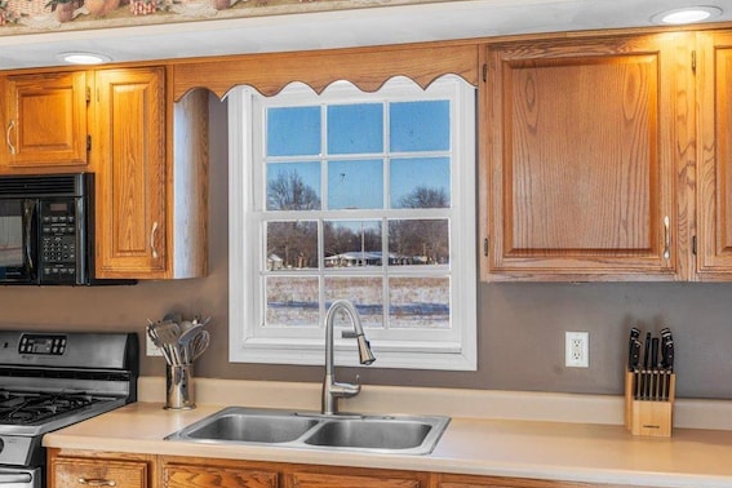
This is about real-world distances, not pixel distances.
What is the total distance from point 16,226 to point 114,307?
488 millimetres

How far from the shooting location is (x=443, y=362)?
107 inches

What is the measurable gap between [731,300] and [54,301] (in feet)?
7.96

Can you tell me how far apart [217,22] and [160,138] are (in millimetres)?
524

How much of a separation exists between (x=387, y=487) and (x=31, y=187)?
62.0 inches

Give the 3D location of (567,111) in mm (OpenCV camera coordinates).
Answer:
(581, -382, 2308)

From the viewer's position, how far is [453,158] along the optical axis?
279 centimetres

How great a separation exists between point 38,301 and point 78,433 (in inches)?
34.9

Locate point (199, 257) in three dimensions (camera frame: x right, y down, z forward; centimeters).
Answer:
(-60, 5, 285)

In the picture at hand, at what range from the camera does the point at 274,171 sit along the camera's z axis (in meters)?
2.97

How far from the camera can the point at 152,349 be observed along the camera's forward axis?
2.94 m

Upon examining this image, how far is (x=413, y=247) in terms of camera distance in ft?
9.39

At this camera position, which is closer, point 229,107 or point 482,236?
point 482,236

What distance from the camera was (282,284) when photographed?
296 cm

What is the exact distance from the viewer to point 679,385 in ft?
8.40

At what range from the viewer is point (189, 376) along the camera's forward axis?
9.19 feet

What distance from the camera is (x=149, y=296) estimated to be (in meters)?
2.96

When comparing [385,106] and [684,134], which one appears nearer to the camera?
[684,134]

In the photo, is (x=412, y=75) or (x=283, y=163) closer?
(x=412, y=75)

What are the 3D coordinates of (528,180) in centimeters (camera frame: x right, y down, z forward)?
(48, -19, 234)

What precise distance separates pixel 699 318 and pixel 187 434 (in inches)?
64.9
